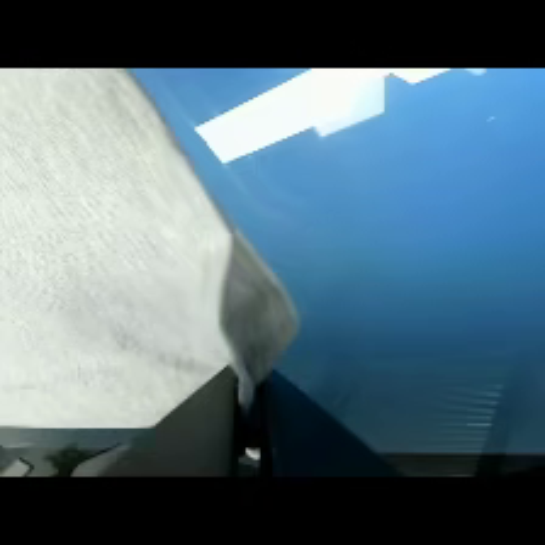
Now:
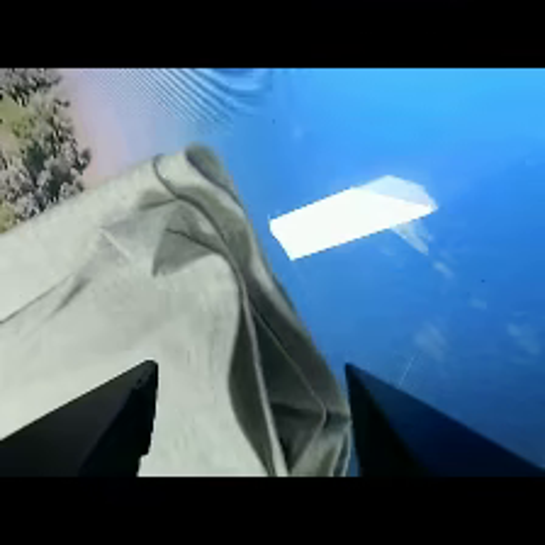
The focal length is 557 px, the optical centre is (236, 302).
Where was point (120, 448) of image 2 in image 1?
on the gripper
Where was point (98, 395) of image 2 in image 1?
on the gripper
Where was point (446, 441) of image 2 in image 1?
on the gripper
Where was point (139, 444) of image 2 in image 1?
on the gripper
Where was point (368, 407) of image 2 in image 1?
on the gripper
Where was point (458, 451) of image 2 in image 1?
on the gripper
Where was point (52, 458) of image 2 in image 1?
on the gripper
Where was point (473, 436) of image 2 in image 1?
on the gripper
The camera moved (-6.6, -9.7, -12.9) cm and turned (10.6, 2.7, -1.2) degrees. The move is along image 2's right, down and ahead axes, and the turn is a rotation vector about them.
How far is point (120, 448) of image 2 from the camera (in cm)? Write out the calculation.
In image 1: it moves with the camera, so can't triangulate
Estimated depth ≈ 13.4 cm
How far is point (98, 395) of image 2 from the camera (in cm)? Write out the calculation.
In image 1: it moves with the camera, so can't triangulate
Estimated depth ≈ 13.6 cm
